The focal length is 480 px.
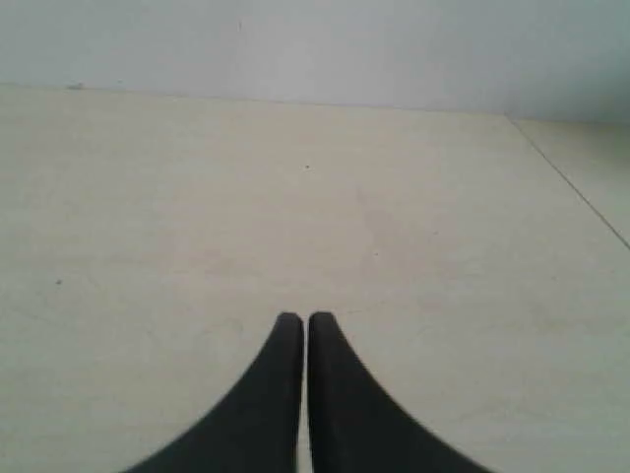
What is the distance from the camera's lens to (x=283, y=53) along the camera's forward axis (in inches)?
24.74

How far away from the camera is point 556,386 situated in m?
0.323

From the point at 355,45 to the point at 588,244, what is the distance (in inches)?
14.24

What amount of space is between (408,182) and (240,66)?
0.276 m

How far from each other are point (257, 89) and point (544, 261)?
0.417 m

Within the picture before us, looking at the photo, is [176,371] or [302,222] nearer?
[176,371]

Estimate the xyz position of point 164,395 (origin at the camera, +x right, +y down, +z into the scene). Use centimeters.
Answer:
(-8.8, 10.7, 29.1)

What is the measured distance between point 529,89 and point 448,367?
50.4 cm

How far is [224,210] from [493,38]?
0.432m

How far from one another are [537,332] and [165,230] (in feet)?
1.009

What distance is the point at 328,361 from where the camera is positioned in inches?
3.60

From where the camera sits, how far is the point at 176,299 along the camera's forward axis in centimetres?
35.4

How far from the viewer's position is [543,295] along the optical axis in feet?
1.299

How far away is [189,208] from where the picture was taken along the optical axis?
0.448 metres

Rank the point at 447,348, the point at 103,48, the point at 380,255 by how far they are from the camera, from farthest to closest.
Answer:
the point at 103,48 → the point at 380,255 → the point at 447,348

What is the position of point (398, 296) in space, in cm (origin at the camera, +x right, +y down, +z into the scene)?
(6.6, 6.3, 37.9)

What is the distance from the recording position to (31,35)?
1.944 feet

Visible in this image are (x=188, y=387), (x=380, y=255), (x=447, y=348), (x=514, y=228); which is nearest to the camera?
(x=188, y=387)

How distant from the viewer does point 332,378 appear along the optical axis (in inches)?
3.34

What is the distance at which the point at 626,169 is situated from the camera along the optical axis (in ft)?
1.982

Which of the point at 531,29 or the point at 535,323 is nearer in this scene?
the point at 535,323

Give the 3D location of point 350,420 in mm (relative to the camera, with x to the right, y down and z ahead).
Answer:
(6, 30, 72)

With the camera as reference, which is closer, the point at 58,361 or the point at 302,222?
the point at 58,361
